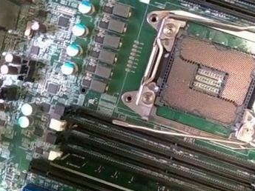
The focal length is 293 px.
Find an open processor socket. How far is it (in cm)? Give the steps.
Pixel: (209, 82)
Endpoints: (193, 132), (226, 24)
Size in the image = sqrt((226 - 193)^2 + (132 - 24)^2) = 113 px
True size: about 7.4 cm
Depth = focal length * true size / size in the image = 293 * 7.4 / 113 = 19.2 cm
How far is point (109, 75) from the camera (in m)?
0.20
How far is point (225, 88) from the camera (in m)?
0.19
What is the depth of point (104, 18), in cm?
19.6
